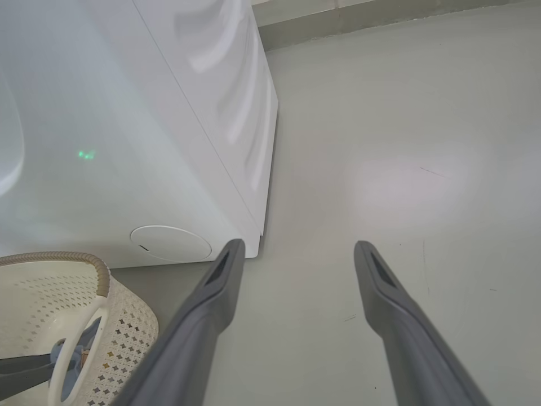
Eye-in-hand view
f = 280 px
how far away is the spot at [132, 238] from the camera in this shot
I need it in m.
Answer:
About 0.372 m.
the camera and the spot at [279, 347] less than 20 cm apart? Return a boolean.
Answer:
false
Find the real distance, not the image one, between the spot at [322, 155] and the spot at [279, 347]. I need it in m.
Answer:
Close to 0.333 m.
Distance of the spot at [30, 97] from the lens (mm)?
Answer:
212 mm.
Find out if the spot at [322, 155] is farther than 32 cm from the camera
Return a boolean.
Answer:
true
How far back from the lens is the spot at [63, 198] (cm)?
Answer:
Looks like 31.3 cm.
